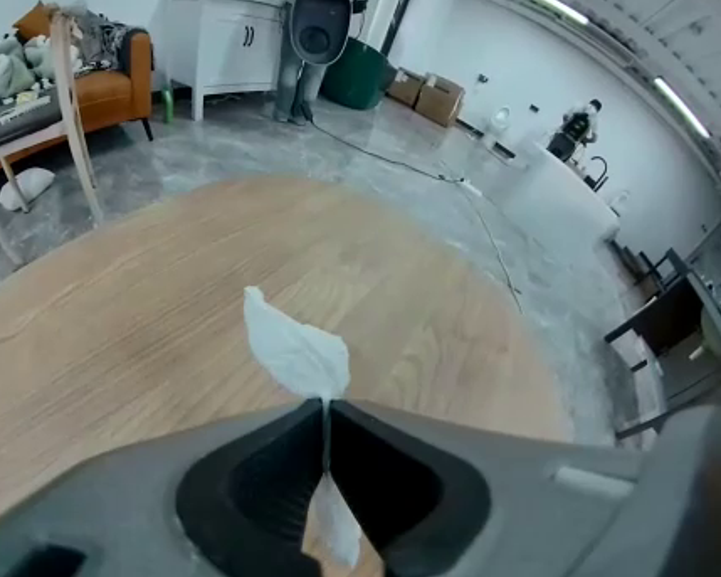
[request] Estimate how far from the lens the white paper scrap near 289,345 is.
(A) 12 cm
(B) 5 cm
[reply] (A) 12 cm
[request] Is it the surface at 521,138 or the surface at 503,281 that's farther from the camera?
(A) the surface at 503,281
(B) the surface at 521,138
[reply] (B) the surface at 521,138
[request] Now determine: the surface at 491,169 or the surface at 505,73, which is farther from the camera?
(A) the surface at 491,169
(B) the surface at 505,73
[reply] (B) the surface at 505,73
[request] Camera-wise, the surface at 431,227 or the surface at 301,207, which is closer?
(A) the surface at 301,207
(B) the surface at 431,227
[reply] (A) the surface at 301,207
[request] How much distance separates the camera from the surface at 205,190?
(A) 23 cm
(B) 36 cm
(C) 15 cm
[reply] (A) 23 cm
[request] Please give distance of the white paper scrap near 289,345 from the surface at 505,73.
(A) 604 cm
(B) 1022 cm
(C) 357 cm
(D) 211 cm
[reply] (A) 604 cm
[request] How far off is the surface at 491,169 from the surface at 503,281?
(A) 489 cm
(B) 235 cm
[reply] (B) 235 cm
